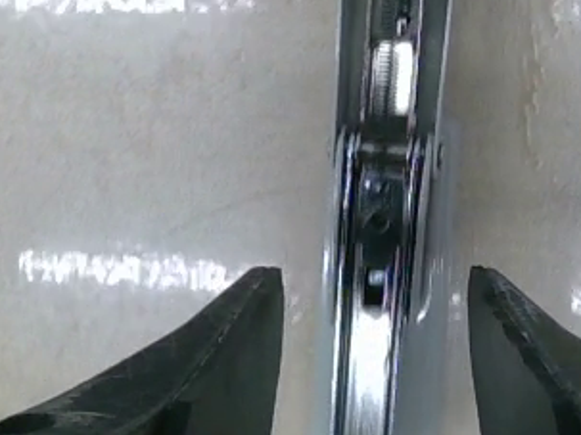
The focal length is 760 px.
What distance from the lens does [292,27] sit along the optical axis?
18.7 cm

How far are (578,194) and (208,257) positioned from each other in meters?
0.100

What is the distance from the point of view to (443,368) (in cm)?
20.4

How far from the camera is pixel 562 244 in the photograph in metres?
0.186

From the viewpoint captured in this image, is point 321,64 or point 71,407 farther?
point 321,64

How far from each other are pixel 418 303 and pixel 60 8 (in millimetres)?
119

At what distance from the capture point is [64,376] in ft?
0.764

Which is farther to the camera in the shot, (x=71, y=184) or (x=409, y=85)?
(x=71, y=184)

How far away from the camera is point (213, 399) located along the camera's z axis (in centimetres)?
9.1

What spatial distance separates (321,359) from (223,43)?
0.089 meters

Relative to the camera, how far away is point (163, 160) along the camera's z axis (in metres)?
0.205

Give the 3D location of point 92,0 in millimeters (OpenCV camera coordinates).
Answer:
(-50, -55, 197)

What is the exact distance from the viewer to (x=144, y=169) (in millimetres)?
208

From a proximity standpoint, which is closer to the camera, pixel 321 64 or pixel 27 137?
pixel 321 64

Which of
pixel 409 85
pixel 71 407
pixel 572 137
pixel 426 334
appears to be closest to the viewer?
pixel 71 407

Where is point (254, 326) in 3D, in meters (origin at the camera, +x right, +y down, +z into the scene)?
(-0.005, 0.017, 0.118)

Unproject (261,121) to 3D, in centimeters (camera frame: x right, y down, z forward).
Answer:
(-0.7, -2.5, 19.6)

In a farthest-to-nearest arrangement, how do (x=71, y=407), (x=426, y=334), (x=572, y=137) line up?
(x=426, y=334) → (x=572, y=137) → (x=71, y=407)

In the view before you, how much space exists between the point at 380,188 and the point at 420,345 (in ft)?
0.193

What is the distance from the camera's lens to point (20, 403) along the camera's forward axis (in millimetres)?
240

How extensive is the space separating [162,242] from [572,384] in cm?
14.5

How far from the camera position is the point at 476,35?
17.7 centimetres

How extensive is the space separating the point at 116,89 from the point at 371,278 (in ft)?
0.281
